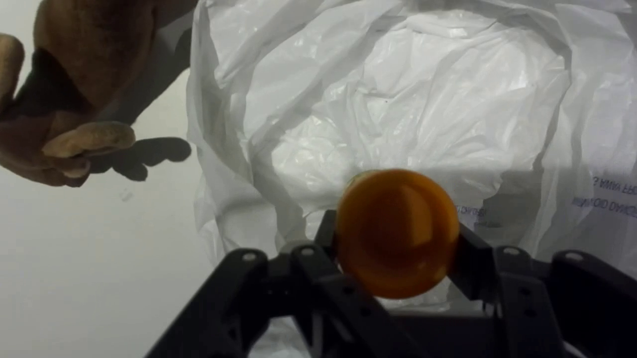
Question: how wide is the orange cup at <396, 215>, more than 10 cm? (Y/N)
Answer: N

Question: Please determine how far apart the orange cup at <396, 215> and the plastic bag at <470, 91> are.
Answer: 15.0 cm or so.

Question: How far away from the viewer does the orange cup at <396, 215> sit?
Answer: 15.1 cm.

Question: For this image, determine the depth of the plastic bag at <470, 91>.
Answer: Around 25.6 cm.

